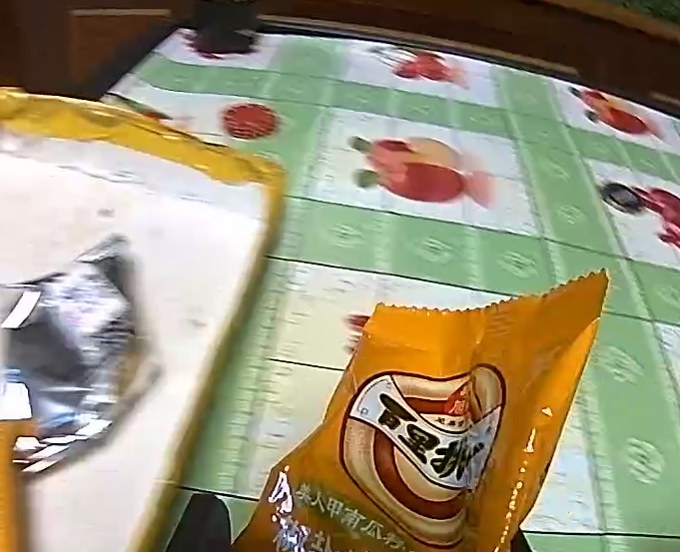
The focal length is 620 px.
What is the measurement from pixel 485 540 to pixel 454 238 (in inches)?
10.61

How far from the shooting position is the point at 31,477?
19.2 centimetres

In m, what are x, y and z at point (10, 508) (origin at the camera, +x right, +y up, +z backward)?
(-0.105, -0.071, -0.164)

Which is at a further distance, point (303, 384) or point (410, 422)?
point (303, 384)

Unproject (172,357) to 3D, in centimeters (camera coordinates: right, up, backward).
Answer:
(-7.0, -3.3, -24.7)

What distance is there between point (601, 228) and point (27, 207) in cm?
35.0

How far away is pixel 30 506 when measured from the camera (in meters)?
0.18

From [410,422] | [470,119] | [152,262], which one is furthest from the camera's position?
[470,119]

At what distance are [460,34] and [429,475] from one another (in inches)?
48.58

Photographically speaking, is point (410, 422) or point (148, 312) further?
point (148, 312)

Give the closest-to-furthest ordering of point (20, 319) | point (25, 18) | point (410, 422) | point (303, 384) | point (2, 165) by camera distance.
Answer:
point (410, 422) → point (20, 319) → point (303, 384) → point (2, 165) → point (25, 18)

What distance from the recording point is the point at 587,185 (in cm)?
43.0

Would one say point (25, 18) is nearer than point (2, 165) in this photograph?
No

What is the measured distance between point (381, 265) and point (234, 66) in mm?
281

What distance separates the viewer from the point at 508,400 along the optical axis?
10.4 cm

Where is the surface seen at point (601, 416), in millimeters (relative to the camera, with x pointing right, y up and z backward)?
(120, -62, -257)

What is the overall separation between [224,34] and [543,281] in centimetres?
36.4

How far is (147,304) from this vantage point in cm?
26.8

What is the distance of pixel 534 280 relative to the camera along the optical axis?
0.33m

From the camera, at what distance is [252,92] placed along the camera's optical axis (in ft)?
1.54

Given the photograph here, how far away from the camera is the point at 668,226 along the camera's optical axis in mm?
407

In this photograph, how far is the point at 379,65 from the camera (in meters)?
0.55

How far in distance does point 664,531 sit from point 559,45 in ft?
3.90
